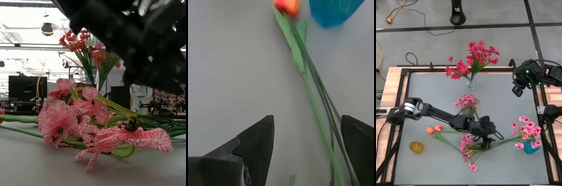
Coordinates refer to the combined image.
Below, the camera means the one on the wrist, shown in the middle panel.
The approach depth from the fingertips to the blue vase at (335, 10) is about 15.5 cm.
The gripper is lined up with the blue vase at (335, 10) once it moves 4.8 cm right and 8.6 cm up.
